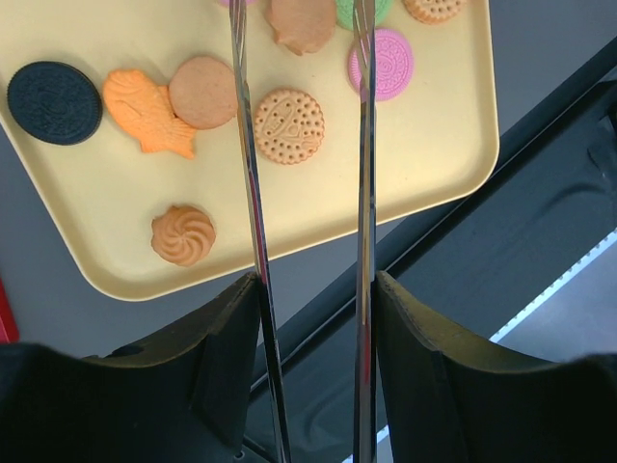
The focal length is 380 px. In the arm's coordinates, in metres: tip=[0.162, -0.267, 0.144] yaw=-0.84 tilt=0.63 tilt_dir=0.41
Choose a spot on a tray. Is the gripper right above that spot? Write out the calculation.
Tray: pixel (116, 212)
Where the gripper would land: (277, 210)
Gap right in the picture ≈ -0.109 m
Gap up in the picture ≈ 0.005 m
Picture right, in the arm's axes = (cos(yaw), sin(yaw)) = (cos(-0.84), sin(-0.84)) = (0.667, -0.745)
Picture up, in the arm's axes = (-sin(yaw), cos(yaw)) = (0.745, 0.667)
Move = gap right × picture right + gap up × picture up = -0.109 × (0.667, -0.745) + 0.005 × (0.745, 0.667) = (-0.069, 0.085) m
Goal = tip + move = (0.162, -0.267) + (-0.069, 0.085) = (0.093, -0.182) m
Length of the move = √((-0.069)² + 0.085²) = 0.109 m
Lined up (within 0.02 m)? 0.109 ≥ 0.02, so no
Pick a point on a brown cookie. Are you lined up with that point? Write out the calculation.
Brown cookie: pixel (301, 25)
Where the gripper would land: (277, 210)
Gap right in the picture ≈ 0.016 m
Gap up in the picture ≈ 0.118 m
Picture right, in the arm's axes = (cos(yaw), sin(yaw)) = (cos(-0.84), sin(-0.84)) = (0.667, -0.745)
Picture up, in the arm's axes = (-sin(yaw), cos(yaw)) = (0.745, 0.667)
Move = gap right × picture right + gap up × picture up = 0.016 × (0.667, -0.745) + 0.118 × (0.745, 0.667) = (0.099, 0.067) m
Goal = tip + move = (0.162, -0.267) + (0.099, 0.067) = (0.261, -0.200) m
Length of the move = √(0.099² + 0.067²) = 0.120 m
Lined up (within 0.02 m)? 0.120 ≥ 0.02, so no
